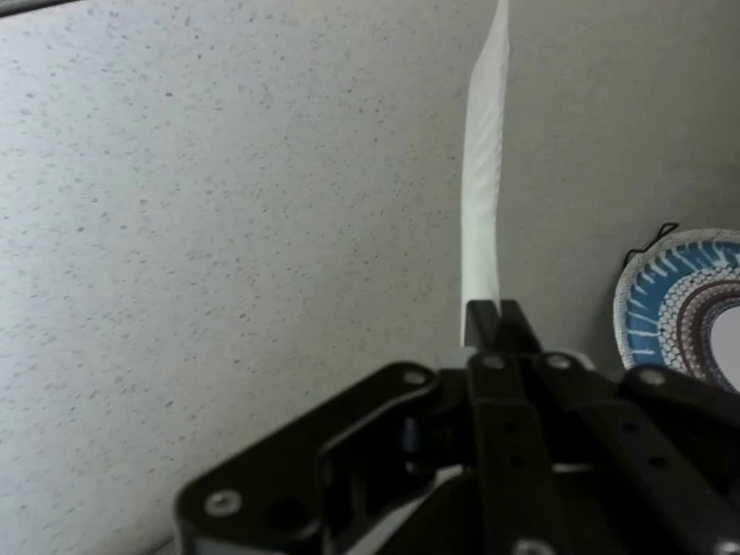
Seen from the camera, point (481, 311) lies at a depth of 15.7 centimetres.
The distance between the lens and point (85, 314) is 36.5 centimetres.
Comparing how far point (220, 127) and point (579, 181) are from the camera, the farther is point (579, 181).
